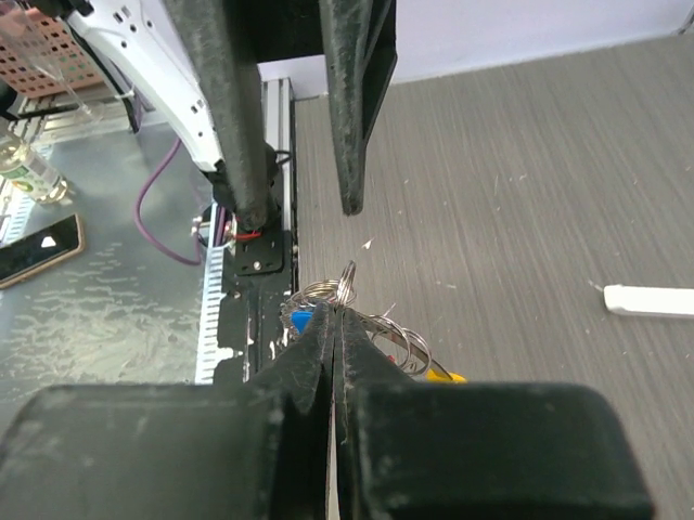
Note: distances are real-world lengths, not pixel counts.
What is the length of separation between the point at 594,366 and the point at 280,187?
18.82 inches

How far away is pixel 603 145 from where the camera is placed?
611 mm

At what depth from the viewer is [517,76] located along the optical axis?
706 mm

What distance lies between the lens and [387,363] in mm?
92

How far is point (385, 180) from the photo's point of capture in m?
0.643

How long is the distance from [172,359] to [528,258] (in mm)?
481

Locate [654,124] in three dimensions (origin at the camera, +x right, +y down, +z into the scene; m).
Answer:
(0.458, -0.206, 0.616)

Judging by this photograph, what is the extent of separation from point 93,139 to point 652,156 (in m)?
0.932

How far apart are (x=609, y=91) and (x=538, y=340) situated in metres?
0.438

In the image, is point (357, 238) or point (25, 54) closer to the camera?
point (357, 238)

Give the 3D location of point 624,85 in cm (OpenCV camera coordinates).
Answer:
(44.4, -28.2, 66.1)

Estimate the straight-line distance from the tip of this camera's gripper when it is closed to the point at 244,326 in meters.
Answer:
0.437

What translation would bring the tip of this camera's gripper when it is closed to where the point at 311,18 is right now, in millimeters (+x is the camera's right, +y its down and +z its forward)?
(-8, -106, 3)

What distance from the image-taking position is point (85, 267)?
65.3 centimetres

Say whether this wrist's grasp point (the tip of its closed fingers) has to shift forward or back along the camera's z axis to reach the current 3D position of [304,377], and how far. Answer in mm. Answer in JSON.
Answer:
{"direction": "back", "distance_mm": 66}

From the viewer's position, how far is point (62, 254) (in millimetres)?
655

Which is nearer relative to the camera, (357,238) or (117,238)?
(357,238)

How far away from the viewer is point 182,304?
59.3cm

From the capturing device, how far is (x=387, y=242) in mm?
592

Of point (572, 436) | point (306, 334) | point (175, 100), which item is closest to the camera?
point (572, 436)

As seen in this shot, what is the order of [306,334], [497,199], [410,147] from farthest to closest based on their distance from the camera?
1. [410,147]
2. [497,199]
3. [306,334]

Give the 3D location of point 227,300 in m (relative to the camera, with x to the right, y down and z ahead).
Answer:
(-0.156, 0.049, 0.584)

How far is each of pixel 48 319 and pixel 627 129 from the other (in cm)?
89.3

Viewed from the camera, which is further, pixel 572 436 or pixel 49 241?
pixel 49 241

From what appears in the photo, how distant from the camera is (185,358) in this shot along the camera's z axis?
0.554 metres

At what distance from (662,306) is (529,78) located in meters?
0.424

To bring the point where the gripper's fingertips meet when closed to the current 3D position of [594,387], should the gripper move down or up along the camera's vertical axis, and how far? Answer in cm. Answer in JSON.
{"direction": "down", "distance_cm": 11.6}
